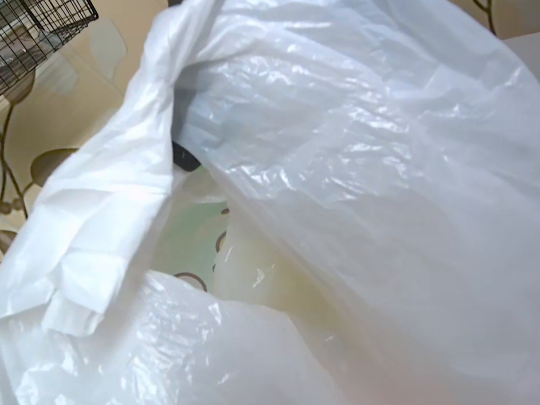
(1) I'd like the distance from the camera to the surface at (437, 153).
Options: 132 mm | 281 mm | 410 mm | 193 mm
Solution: 132 mm
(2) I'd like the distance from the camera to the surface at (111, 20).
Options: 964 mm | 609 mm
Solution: 609 mm
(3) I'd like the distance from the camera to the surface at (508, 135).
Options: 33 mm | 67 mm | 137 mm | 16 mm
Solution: 137 mm
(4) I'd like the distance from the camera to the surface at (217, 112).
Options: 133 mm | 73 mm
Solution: 133 mm
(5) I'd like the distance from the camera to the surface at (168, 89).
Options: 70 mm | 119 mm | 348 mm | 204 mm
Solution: 119 mm
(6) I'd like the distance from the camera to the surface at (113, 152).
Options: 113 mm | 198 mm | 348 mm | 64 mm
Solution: 113 mm
